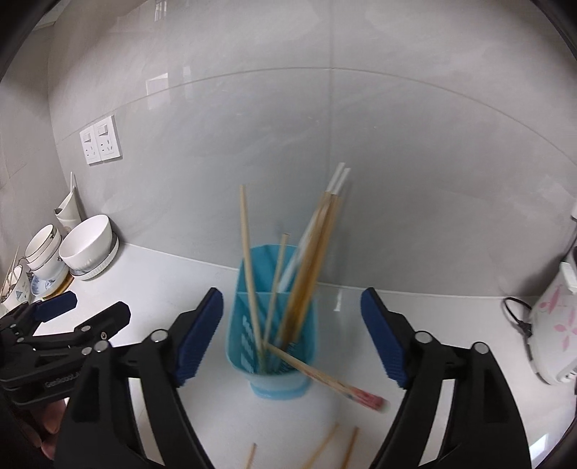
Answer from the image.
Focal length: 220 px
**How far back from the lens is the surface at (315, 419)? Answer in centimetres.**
The camera is 21.1 centimetres from the surface at (315, 419).

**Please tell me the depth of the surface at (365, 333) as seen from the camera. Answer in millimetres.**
About 313 millimetres from the camera.

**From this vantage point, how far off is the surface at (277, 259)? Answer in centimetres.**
It's roughly 28.6 centimetres from the lens.

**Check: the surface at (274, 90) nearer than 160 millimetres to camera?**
no

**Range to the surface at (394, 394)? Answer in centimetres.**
Depth: 22.7 centimetres.

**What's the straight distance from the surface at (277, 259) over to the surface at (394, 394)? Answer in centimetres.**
25.7 centimetres or so.

